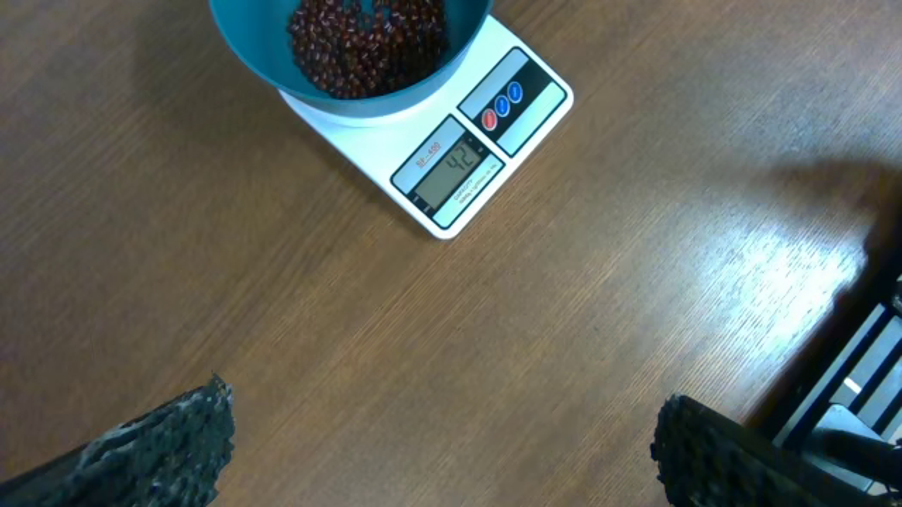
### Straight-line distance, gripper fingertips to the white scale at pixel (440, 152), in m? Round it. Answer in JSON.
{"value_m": 0.26}

